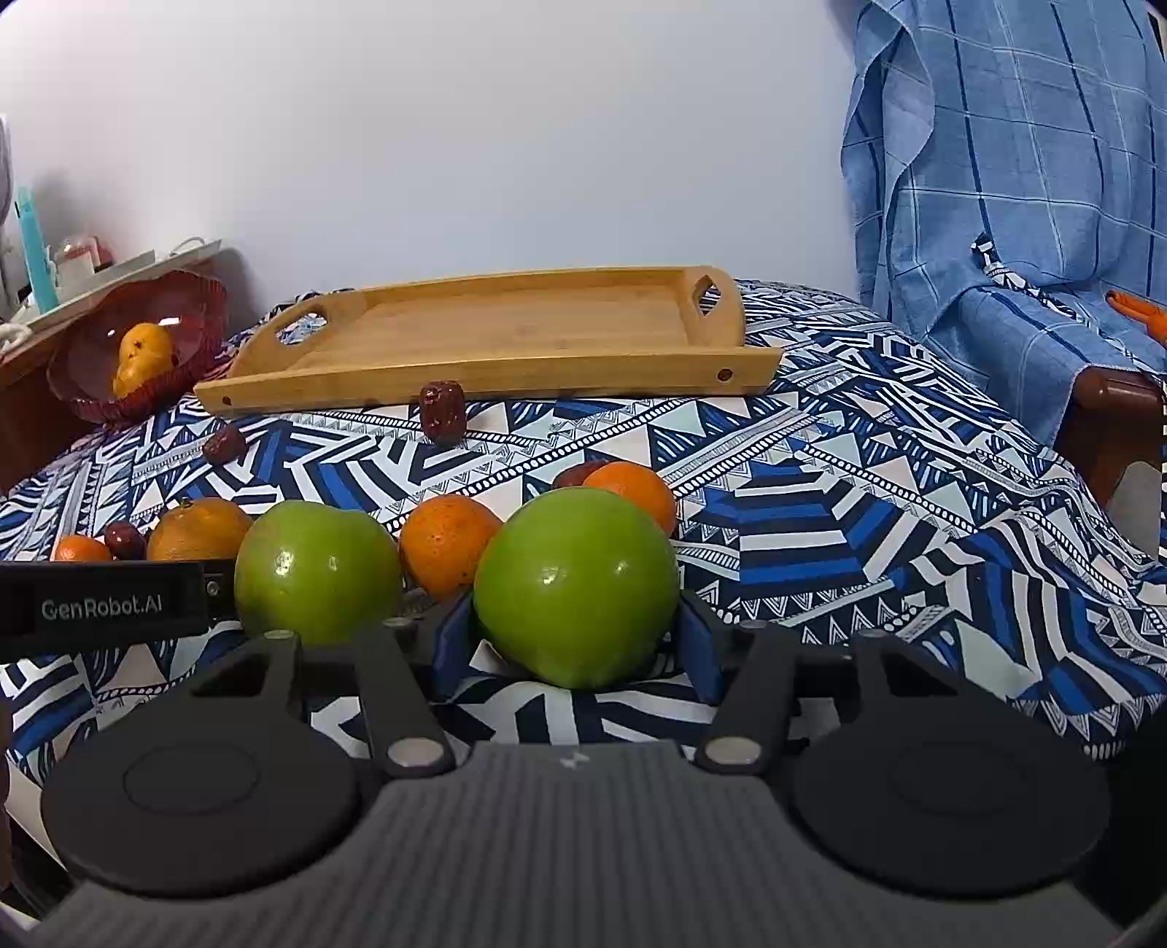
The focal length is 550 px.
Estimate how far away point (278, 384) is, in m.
0.306
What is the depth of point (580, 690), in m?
0.137
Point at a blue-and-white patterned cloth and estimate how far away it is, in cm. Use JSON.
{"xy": [869, 491], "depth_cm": 22.3}
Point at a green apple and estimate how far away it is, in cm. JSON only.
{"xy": [318, 571], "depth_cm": 14.1}
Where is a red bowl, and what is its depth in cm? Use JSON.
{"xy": [180, 301], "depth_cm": 46.6}
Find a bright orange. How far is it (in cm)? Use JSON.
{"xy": [447, 531], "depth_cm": 16.9}
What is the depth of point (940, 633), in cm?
12.7
